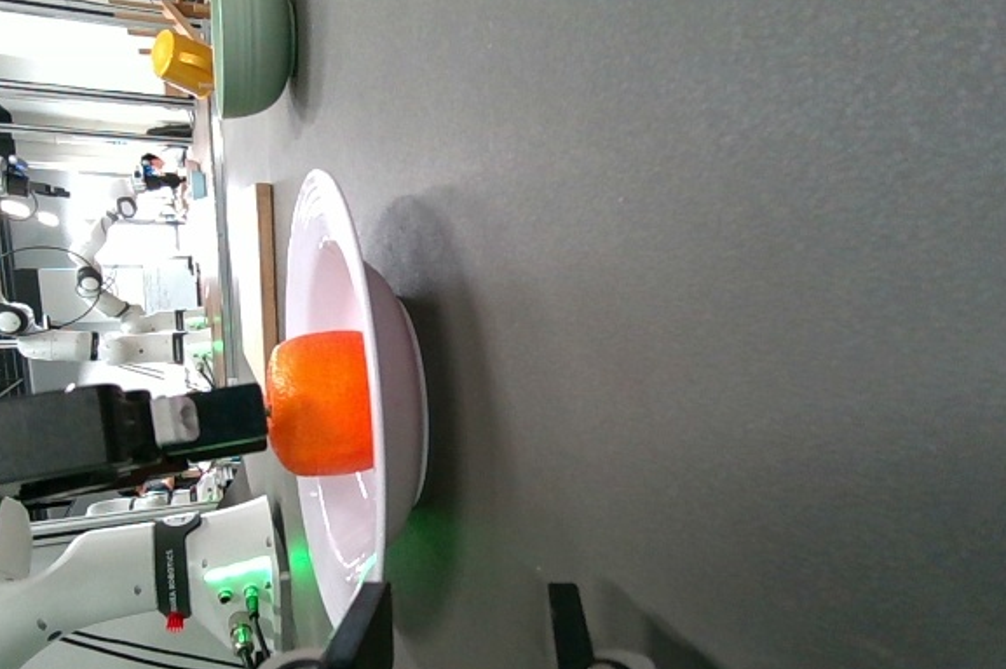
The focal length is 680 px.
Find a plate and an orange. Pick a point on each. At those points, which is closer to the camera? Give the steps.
Plate: pixel (356, 511), depth ≈ 35.3 cm
Orange: pixel (318, 387), depth ≈ 26.9 cm
Depths: 26.9 < 35.3
Answer: orange
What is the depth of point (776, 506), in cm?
11.9
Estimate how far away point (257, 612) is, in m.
0.818
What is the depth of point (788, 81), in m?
0.111
